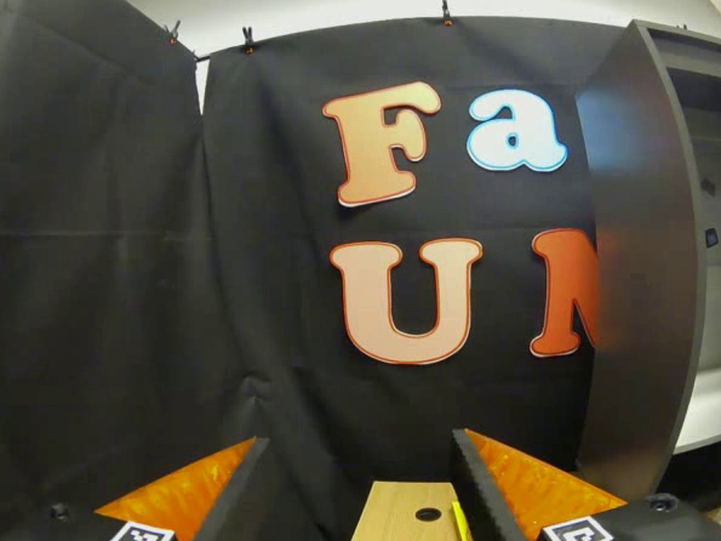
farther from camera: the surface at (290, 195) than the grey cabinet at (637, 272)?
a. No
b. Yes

b

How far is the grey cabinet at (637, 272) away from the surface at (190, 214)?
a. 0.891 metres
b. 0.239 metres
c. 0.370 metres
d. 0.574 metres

a

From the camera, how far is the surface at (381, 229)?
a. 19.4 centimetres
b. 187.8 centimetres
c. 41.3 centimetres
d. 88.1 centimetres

d

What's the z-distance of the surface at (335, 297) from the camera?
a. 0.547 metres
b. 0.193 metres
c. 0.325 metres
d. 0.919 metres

d

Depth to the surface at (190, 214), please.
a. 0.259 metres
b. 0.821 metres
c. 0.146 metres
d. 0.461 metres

b

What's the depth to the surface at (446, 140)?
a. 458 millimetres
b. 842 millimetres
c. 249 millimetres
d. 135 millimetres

b

